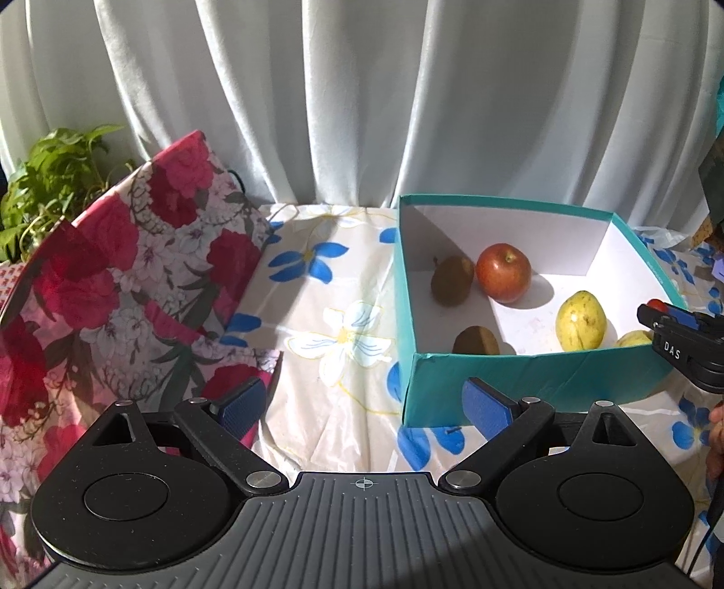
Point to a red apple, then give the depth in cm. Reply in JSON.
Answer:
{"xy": [503, 273], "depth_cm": 34.1}

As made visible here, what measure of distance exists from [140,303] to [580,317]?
0.44 m

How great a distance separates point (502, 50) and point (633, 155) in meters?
0.29

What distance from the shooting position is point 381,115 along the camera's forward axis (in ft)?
1.36

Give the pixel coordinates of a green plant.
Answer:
[50,186]

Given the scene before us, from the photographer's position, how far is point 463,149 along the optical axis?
447 mm

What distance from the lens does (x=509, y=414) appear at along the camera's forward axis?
96mm

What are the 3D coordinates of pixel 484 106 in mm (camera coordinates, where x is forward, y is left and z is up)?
(395, -171, 268)

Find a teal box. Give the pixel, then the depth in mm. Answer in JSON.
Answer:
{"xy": [521, 372], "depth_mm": 207}

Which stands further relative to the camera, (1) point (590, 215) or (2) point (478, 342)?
(1) point (590, 215)

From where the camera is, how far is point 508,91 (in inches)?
14.82

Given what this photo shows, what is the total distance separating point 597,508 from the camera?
42 mm

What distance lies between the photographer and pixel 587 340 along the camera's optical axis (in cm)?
28.4

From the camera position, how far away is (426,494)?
2.19 inches

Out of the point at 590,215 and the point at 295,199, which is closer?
the point at 590,215

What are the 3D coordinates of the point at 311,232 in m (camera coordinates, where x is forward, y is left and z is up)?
(0.484, 0.074, 0.097)

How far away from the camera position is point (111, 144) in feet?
1.51

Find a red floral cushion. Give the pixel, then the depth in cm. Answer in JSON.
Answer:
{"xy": [113, 290], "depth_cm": 25.1}

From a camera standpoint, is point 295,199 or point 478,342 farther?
point 295,199

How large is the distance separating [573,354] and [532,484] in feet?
0.58

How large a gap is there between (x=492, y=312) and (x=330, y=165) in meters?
0.31
